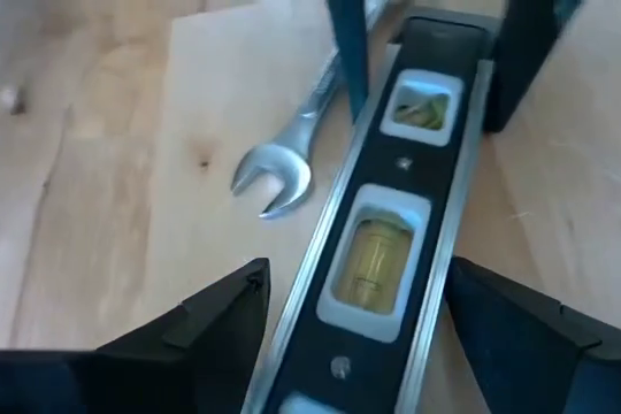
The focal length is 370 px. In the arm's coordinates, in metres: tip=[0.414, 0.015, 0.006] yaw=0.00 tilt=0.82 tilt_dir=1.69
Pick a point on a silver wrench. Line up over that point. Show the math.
Silver wrench: at (286, 162)
Where the gripper would land: (363, 277)
Offset right in the image: about -0.028 m
Offset up in the image: about 0.047 m
Image right, in the arm's axes = (cos(yaw), sin(yaw)) = (cos(0.00), sin(0.00)) = (1.000, 0.000)
Image up, in the arm's axes = (-sin(yaw), cos(yaw)) = (0.000, 1.000)
Move = offset right * image right + offset up * image up = -0.028 * (1.000, 0.000) + 0.047 * (0.000, 1.000) = (-0.028, 0.047) m
New position = tip + move = (0.414, 0.015) + (-0.028, 0.047) = (0.386, 0.062) m
Length of the move = sqrt((-0.028)^2 + 0.047^2) = 0.055 m
Lined up before the move (within 0.02 m)? 0.055 >= 0.02, so no
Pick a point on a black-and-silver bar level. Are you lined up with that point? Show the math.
Black-and-silver bar level: at (378, 246)
Where the gripper would land: (363, 277)
Offset right in the image: about 0.005 m
Offset up in the image: about 0.010 m
Image right, in the arm's axes = (cos(yaw), sin(yaw)) = (cos(0.00), sin(0.00)) = (1.000, 0.000)
Image up, in the arm's axes = (-sin(yaw), cos(yaw)) = (0.000, 1.000)
Move = offset right * image right + offset up * image up = 0.005 * (1.000, 0.000) + 0.010 * (0.000, 1.000) = (0.005, 0.010) m
New position = tip + move = (0.414, 0.015) + (0.005, 0.010) = (0.419, 0.025) m
Length of the move = sqrt(0.005^2 + 0.010^2) = 0.011 m
Lined up (within 0.02 m)? 0.011 < 0.02, so yes
